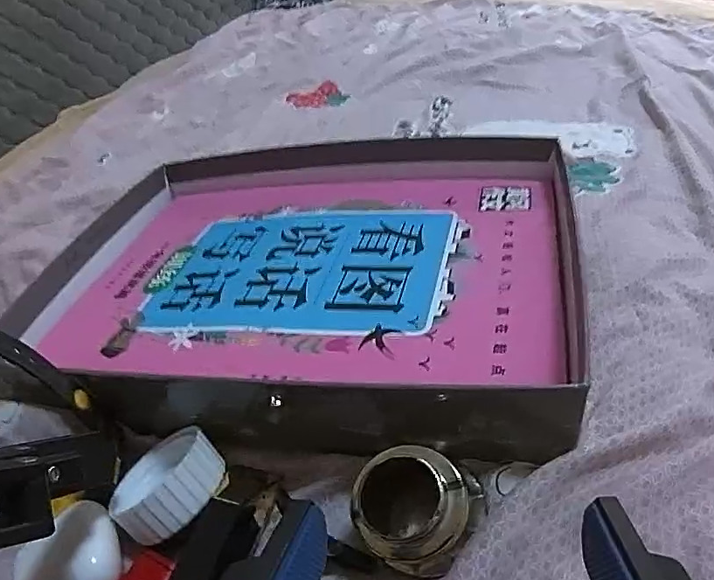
Which one is more distant from the lens: point (173, 332) or point (627, 574)?
point (173, 332)
Point (330, 108) from point (634, 80), distance, in inches? Round it. Number only.
13
How far is point (627, 574) away from point (180, 85), in inches? Round it. Number only.
31
What's the distance from my viewpoint to point (180, 85), in inches? Round it. Number only.
28
7 in — is point (252, 242) closer than that to the camera?
No
how far behind point (318, 435), depth-wise, is point (634, 80), in inches? Round it. Number only.
12
distance point (318, 435) and point (252, 242)
(in inches) Round it. Number only.
7
